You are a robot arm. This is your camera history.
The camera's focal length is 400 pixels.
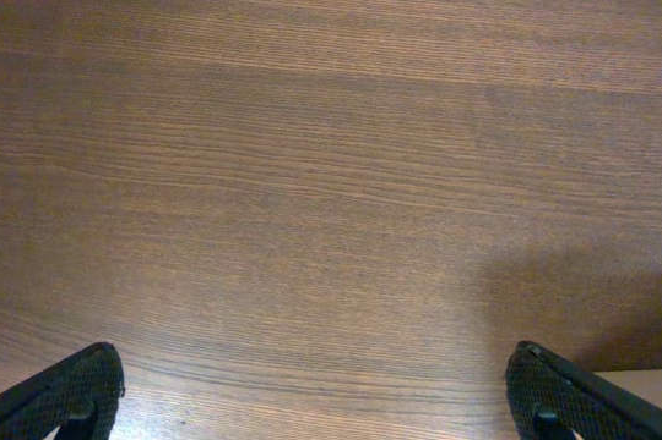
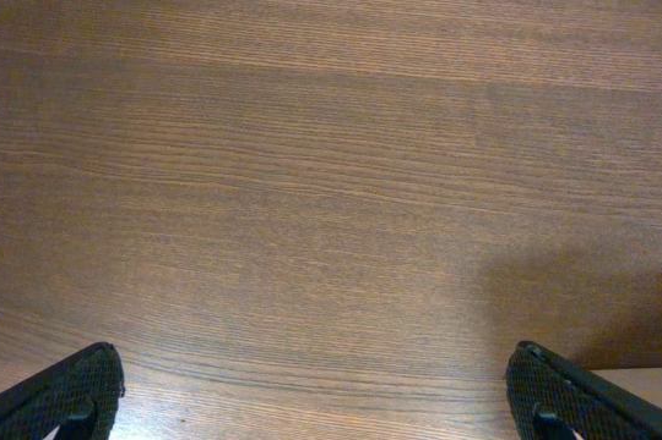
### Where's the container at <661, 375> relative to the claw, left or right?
Right.

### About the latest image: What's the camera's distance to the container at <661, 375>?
Around 30.3 centimetres.

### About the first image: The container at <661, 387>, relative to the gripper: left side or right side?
Right.

